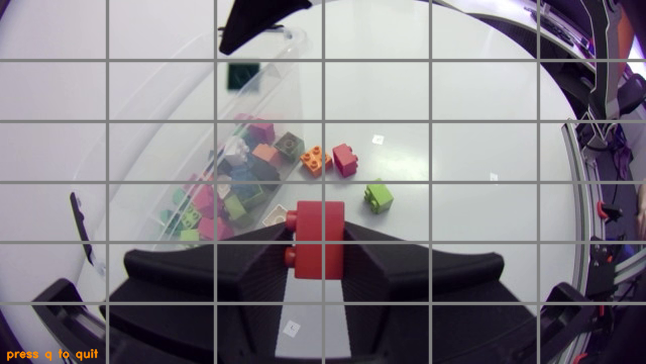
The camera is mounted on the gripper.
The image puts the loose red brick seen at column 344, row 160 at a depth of 28.5 cm.
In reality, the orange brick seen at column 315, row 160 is 3.5 cm wide.
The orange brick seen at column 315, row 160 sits 30.1 cm from the camera.
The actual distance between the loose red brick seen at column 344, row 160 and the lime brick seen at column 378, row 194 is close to 6.2 cm.
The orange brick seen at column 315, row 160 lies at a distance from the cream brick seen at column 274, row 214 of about 8.8 cm.
